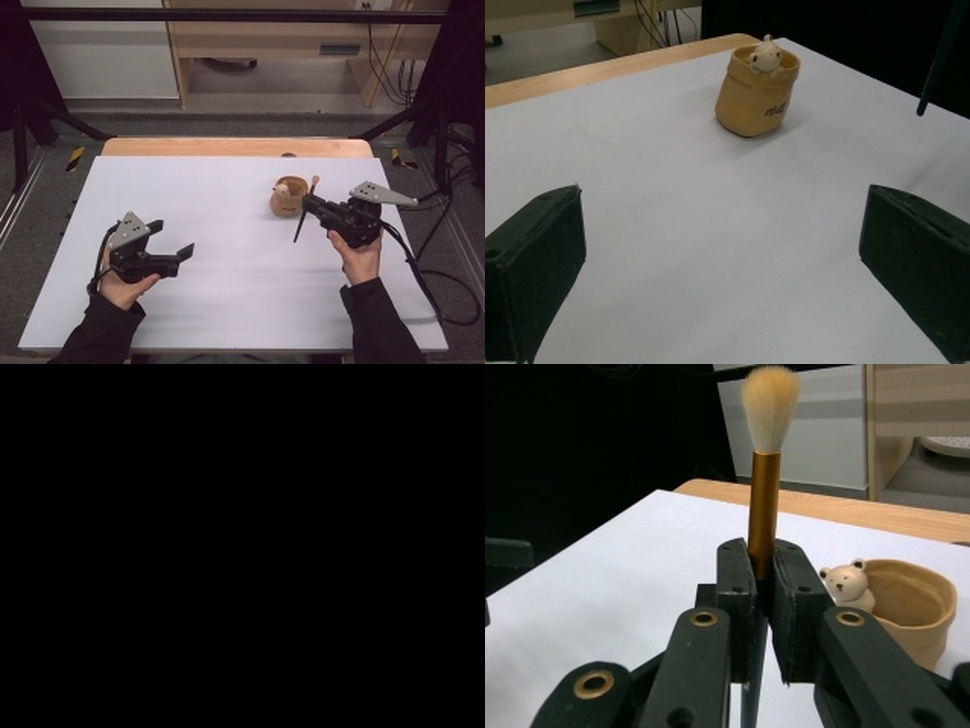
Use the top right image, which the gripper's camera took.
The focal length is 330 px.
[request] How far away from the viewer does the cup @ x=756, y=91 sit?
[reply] 33.0 cm
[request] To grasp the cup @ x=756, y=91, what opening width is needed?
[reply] 7.4 cm
